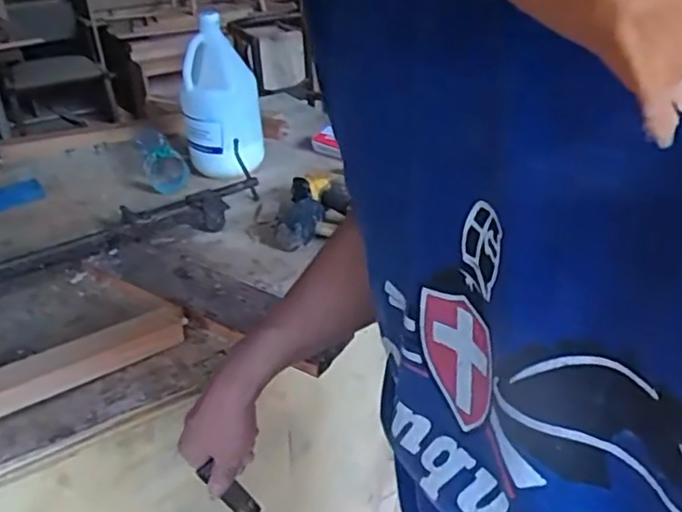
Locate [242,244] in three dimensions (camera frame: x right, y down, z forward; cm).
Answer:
(-16.4, -2.0, 105.5)

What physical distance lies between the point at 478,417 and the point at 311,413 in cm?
73.8

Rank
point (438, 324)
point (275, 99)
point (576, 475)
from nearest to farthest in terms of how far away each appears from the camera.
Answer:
point (576, 475)
point (438, 324)
point (275, 99)

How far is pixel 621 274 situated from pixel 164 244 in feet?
3.13

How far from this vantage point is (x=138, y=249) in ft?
3.34

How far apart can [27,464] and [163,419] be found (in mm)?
149

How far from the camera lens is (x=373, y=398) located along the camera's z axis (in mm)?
1099

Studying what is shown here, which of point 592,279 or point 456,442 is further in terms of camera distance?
point 456,442

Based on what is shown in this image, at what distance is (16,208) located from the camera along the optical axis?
1.15 meters

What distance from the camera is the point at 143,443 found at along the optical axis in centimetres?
79.2

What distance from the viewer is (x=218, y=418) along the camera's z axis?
0.58m

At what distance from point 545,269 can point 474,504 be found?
10.8 centimetres

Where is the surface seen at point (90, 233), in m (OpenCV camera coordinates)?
(-0.416, -0.038, 1.064)

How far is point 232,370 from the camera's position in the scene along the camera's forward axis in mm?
572

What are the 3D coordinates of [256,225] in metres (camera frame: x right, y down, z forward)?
(-0.146, -0.053, 1.099)

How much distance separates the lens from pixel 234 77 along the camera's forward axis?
47.47 inches

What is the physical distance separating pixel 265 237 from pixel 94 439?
43.7 centimetres

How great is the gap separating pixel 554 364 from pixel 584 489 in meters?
0.04

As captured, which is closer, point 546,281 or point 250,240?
point 546,281

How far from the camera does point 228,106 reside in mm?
1214

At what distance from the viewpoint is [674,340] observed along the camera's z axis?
0.15 meters

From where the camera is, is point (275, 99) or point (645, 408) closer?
point (645, 408)

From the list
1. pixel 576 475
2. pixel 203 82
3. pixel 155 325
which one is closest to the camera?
pixel 576 475
